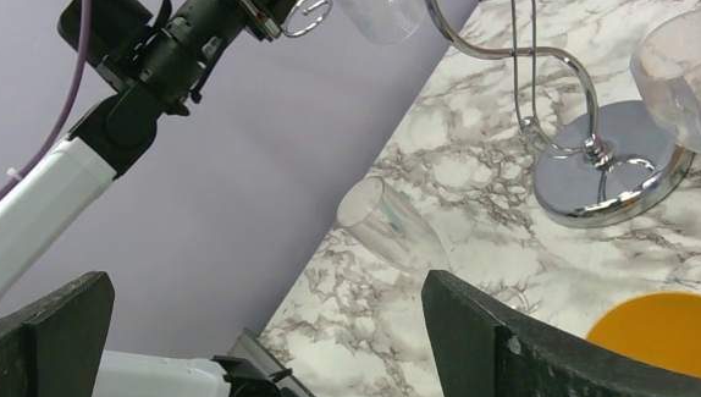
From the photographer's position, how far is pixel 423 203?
2.460 feet

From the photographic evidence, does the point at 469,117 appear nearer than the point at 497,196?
No

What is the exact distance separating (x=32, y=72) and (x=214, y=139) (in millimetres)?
267

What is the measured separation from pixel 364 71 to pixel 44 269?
1.965 ft

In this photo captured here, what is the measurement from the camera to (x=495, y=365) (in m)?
0.10

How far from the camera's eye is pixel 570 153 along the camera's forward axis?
1.899ft

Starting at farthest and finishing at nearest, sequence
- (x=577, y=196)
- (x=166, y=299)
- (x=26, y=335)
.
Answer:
(x=166, y=299) > (x=577, y=196) > (x=26, y=335)

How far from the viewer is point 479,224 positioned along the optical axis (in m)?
0.65

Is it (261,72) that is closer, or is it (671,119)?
(671,119)

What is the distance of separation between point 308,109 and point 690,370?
26.52 inches

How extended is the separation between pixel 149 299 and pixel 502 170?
538 mm

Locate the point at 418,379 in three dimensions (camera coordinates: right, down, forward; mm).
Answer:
(71, 194, 573)

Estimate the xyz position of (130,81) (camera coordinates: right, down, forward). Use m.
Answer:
(-0.196, -0.105, 0.454)

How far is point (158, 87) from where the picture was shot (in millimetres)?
465

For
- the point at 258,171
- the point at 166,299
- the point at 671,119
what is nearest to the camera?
the point at 671,119

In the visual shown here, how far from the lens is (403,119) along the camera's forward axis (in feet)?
3.04

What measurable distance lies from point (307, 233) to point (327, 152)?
0.473 feet

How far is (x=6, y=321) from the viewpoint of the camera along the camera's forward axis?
9.7 cm

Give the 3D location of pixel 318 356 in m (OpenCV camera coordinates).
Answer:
(-0.045, 0.212, 0.707)

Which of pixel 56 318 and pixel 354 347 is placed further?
pixel 354 347

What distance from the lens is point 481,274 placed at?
0.60m

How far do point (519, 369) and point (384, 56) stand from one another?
0.90 metres

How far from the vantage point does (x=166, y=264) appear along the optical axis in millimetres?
788
